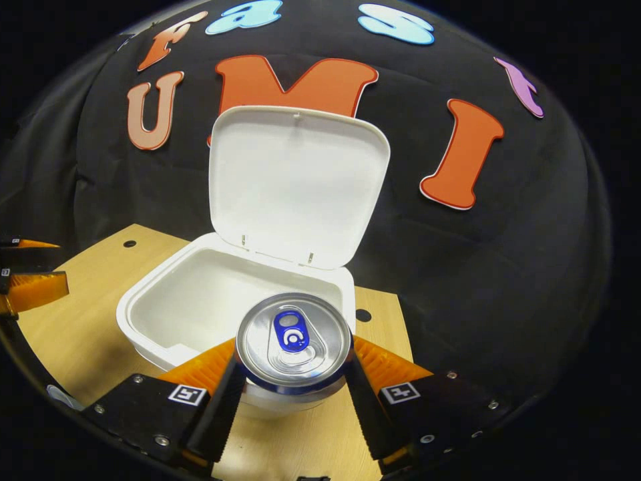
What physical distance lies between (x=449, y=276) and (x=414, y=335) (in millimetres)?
248

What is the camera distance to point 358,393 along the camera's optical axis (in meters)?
0.08

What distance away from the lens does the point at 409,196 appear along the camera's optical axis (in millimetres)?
435

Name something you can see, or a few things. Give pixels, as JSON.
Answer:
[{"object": "bin", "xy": [143, 321]}]

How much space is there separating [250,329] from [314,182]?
168 millimetres

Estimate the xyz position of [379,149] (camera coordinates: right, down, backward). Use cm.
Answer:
(5.9, -9.9, -19.1)

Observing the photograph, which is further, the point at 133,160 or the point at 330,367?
the point at 133,160

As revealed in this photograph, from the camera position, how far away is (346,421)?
0.25m

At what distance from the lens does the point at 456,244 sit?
46.8 centimetres

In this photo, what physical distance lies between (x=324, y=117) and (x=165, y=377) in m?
0.25

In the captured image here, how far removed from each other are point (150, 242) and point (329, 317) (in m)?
0.72

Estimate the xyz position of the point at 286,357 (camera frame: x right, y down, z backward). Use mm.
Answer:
(-16, 70, -102)

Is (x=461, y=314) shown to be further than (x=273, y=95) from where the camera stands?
Yes

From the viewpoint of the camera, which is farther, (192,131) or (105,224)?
(105,224)

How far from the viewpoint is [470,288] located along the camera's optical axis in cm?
51.2

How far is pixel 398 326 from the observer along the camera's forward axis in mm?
488

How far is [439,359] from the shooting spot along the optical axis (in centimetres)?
56.5

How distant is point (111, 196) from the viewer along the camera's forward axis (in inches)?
21.52
